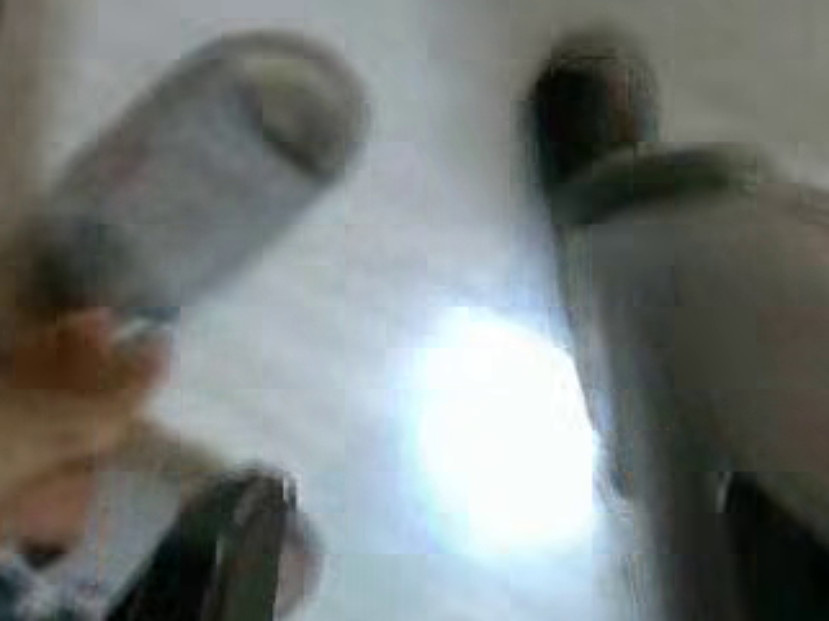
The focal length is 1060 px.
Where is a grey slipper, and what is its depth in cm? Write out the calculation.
Pixel: (184, 181)
Edges: (50, 319), (329, 51)
Size in the image = √((329 − 50)² + (319 − 51)²) = 387 px
True size ≈ 23.3 cm
Depth = focal length × true size / size in the image = 1060 × 23.3 / 387 = 63.8 cm
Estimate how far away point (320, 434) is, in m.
0.644
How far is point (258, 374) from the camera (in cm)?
63.8
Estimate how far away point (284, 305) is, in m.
0.624
